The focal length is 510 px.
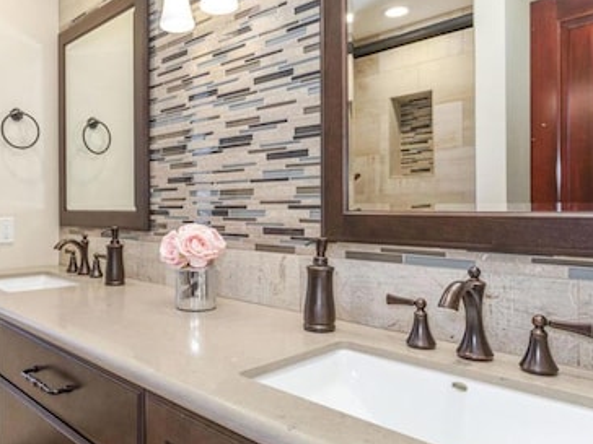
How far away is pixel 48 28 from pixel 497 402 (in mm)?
2412

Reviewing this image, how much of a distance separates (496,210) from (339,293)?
43cm

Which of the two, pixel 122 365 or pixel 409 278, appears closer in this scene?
pixel 122 365

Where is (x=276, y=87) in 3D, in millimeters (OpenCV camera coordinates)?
(-64, -387, 1444)

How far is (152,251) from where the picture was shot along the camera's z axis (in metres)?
1.86

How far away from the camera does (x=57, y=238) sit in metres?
2.36

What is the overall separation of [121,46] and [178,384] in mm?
1611

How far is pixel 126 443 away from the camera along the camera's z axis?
0.94m

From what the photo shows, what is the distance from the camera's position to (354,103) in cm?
128

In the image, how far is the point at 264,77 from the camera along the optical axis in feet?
4.83

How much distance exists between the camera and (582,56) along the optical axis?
40.4 inches

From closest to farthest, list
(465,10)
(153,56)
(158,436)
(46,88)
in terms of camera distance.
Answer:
1. (158,436)
2. (465,10)
3. (153,56)
4. (46,88)

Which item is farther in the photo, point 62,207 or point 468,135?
point 62,207

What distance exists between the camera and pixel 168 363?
0.92 metres

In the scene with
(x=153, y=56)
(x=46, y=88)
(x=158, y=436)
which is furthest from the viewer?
(x=46, y=88)

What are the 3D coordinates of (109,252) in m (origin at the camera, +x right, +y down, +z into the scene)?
(-0.71, 0.12, 1.83)

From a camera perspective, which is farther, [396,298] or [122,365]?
[396,298]

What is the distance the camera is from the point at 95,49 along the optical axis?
211 cm

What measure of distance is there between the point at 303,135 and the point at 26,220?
5.14 feet

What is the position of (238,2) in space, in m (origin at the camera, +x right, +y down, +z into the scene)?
(-0.18, -0.68, 1.53)

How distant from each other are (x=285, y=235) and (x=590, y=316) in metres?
0.72

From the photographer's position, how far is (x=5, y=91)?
2141mm

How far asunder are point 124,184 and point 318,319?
44.5 inches
